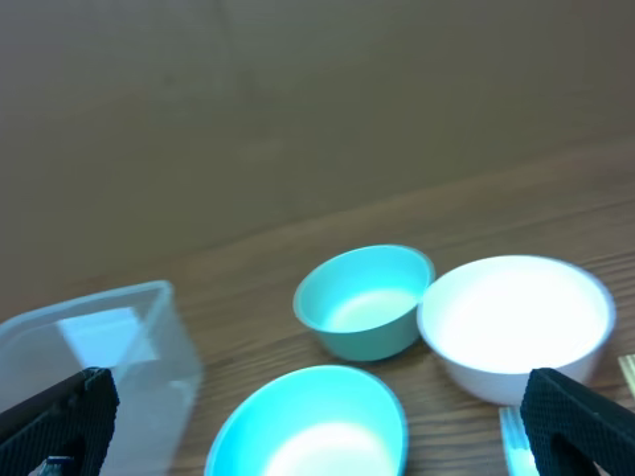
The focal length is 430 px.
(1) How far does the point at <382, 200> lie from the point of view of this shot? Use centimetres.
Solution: 61.8cm
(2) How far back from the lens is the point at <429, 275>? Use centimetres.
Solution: 35.8cm
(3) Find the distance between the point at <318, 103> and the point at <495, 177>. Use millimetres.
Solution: 256mm
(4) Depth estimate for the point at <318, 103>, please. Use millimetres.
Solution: 560mm
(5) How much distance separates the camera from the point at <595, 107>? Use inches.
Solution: 21.8in
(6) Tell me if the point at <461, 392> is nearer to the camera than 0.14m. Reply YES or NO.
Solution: NO
